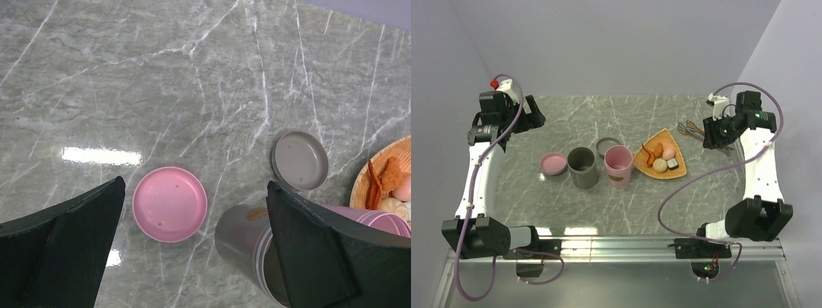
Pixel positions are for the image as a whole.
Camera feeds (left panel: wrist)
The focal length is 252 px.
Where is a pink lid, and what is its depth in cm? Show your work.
Position in the image: (170, 203)
Edge pixels: (132, 204), (207, 204)
Span in pixels = 207 - 132 = 75 px
True span ≈ 11.3 cm
Distance from the camera = focal length · true span / span in pixels = 252 · 11.3 / 75 = 38.0 cm
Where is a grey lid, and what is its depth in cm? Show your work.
Position in the image: (300, 159)
Edge pixels: (299, 131), (299, 190)
Span in pixels = 190 - 131 = 59 px
True span ≈ 10.8 cm
Distance from the camera = focal length · true span / span in pixels = 252 · 10.8 / 59 = 46.1 cm
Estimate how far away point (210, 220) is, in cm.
42.1
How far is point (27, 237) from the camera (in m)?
0.070
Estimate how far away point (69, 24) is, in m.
0.382
